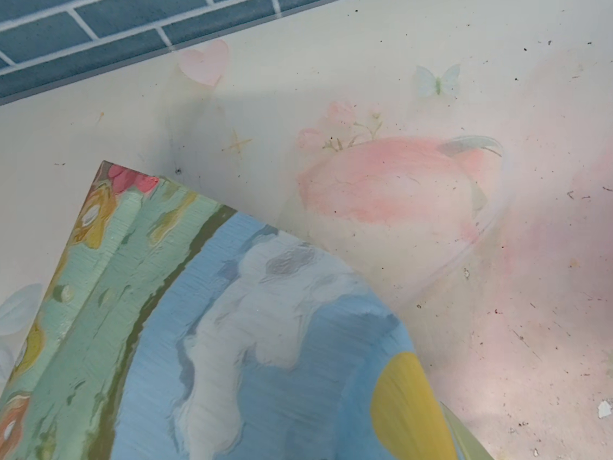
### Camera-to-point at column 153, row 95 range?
15.6 inches

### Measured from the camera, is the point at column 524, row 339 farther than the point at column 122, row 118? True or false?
false

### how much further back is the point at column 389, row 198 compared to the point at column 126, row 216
3.6 inches

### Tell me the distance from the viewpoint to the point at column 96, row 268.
9.0 inches

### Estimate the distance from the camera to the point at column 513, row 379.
10.5 inches

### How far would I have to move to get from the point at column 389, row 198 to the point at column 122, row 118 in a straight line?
11.0 inches

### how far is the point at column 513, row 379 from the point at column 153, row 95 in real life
16.3 inches

